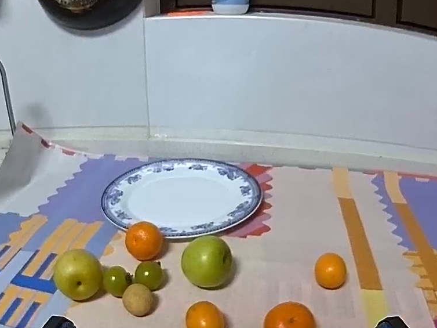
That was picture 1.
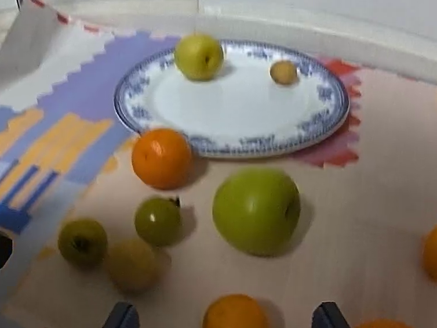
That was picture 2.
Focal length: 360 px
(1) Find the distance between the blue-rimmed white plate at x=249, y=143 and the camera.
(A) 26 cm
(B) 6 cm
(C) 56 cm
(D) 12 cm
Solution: (A) 26 cm
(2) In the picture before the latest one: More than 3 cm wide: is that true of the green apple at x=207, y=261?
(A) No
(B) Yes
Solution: (B) Yes
